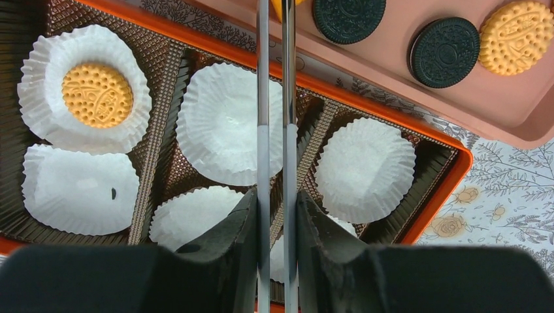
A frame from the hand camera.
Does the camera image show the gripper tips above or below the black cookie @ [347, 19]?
below
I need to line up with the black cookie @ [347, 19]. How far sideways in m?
0.044 metres right
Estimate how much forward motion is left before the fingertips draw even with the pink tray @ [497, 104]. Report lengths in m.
0.093 metres
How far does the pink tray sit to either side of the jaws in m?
0.172 metres right
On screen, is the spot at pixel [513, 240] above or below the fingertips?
below
